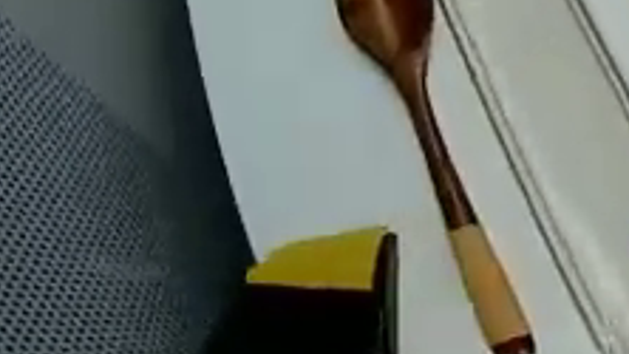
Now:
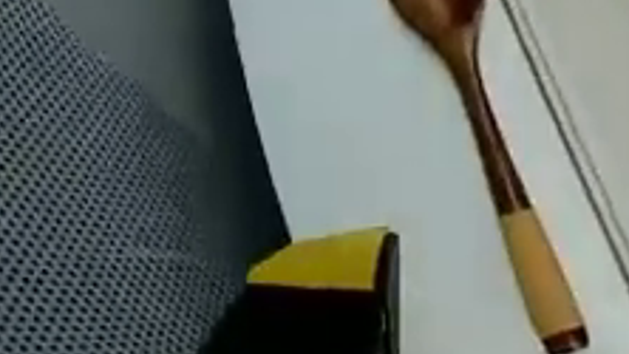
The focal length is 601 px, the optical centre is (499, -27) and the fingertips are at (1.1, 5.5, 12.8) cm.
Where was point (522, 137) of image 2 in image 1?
[468, 156]
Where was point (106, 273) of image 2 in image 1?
[69, 286]
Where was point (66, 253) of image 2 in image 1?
[33, 264]
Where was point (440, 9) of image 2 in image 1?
[391, 34]
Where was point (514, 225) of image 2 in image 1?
[462, 239]
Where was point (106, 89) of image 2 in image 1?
[70, 103]
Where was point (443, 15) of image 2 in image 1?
[393, 39]
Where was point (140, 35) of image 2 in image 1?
[100, 53]
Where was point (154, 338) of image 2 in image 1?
[115, 350]
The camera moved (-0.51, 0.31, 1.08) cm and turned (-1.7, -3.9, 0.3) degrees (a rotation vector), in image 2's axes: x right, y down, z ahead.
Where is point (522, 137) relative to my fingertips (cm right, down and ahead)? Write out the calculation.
Match in image 1: (468, 156)
Lens distortion: too large to triangulate
Estimated depth ~ 21.6 cm
Right of the camera ~ 0.8 cm
Down from the camera ~ 6.1 cm
From the fingertips = (right, down, depth) - fingertips = (0.8, 6.1, 21.6) - (1.1, 5.5, 12.8) = (-0.3, 0.6, 8.8) cm
Is that point where the fingertips would close? no
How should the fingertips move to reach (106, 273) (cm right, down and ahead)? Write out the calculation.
Match in image 1: (69, 286)
Lens distortion: too large to triangulate
Estimated depth ~ 14.6 cm
Right of the camera ~ -12.8 cm
Down from the camera ~ 9.8 cm
From the fingertips = (right, down, depth) - fingertips = (-12.8, 9.8, 14.6) - (1.1, 5.5, 12.8) = (-13.9, 4.3, 1.8) cm
Is that point where the fingertips would close? no
